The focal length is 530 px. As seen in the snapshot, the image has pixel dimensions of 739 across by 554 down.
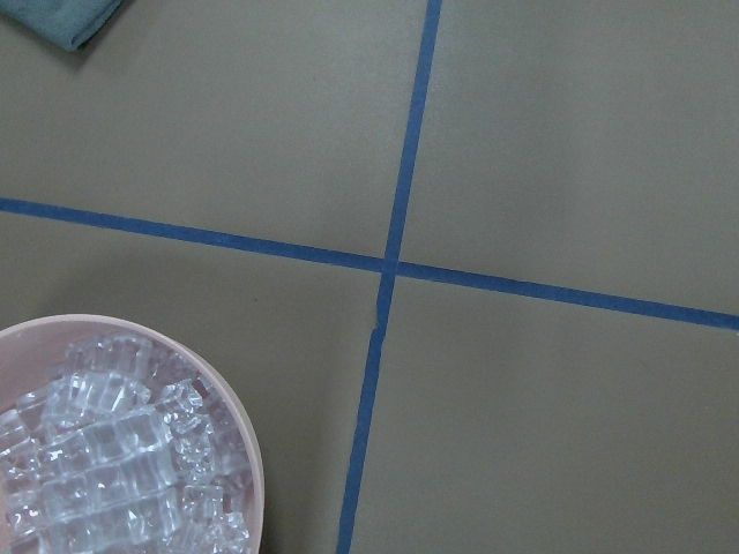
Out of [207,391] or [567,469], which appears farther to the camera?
[567,469]

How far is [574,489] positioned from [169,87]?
1.323 feet

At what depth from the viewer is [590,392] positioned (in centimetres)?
36.5

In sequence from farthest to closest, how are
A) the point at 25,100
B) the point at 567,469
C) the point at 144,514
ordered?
the point at 25,100 > the point at 567,469 > the point at 144,514

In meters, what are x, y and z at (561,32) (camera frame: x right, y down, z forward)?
(0.137, -0.175, 0.384)

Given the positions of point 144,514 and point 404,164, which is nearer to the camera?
point 144,514

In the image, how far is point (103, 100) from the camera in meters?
0.392

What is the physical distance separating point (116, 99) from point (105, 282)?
13.4 cm

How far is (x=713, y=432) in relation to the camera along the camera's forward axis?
1.183 ft

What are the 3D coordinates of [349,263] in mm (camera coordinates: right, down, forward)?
(-15, -8, 377)

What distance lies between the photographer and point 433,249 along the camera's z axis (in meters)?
0.376

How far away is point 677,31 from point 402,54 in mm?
198

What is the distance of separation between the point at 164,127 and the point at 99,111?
0.165 feet

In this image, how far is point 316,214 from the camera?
0.380m

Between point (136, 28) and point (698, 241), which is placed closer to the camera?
point (698, 241)

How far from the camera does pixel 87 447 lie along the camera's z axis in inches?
12.33

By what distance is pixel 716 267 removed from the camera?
1.209ft

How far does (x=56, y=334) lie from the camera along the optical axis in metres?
0.302

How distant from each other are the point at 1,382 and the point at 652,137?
17.86 inches

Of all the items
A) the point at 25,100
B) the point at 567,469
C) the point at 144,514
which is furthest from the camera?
the point at 25,100

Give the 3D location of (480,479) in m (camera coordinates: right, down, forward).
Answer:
(0.075, 0.139, 0.363)

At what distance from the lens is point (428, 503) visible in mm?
363

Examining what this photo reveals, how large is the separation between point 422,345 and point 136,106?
0.270 metres
